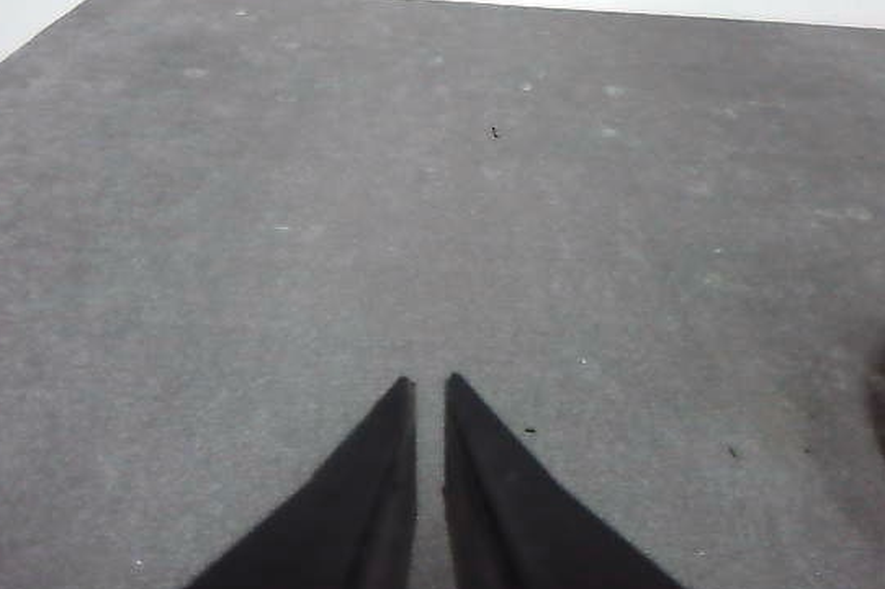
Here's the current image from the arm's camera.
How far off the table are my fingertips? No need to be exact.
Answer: I'd estimate 118 mm.
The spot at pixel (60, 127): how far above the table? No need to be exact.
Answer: Its height is 0 mm.
